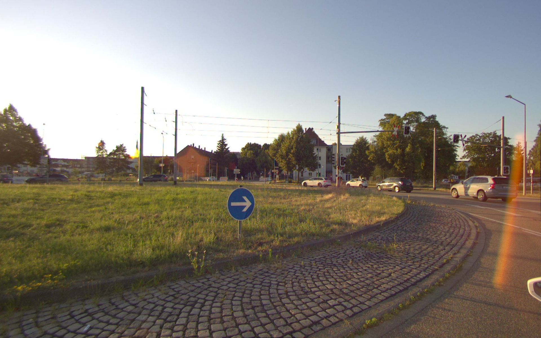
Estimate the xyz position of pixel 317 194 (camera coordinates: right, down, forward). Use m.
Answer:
(2.63, 1.31, 16.29)

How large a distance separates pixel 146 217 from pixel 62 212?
2.57 m

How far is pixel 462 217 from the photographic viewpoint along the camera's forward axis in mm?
9526

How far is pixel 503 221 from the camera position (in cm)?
936

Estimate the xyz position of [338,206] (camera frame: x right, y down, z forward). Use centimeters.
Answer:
(246, 129, 1040)

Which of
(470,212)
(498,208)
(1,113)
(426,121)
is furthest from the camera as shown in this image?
(1,113)

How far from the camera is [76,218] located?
6179mm

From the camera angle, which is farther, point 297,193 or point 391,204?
point 297,193

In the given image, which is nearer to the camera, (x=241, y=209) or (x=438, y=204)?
(x=241, y=209)

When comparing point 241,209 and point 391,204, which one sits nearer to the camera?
point 241,209

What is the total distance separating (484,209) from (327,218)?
976 cm

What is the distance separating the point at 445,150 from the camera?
193 feet

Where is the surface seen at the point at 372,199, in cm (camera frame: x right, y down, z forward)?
(480, 133, 1328)

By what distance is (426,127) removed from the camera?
1882 inches

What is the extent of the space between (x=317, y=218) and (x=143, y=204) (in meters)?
5.76

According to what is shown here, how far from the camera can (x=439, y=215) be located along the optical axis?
375 inches

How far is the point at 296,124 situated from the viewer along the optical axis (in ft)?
193

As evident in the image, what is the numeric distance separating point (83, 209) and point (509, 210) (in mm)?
16782

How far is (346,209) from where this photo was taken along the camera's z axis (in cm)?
944

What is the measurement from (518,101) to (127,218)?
39.2 metres

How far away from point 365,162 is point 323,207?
53460 mm

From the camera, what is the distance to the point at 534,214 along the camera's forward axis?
11435 millimetres

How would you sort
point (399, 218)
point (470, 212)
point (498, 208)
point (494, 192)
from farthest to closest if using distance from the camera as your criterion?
point (494, 192) → point (498, 208) → point (470, 212) → point (399, 218)
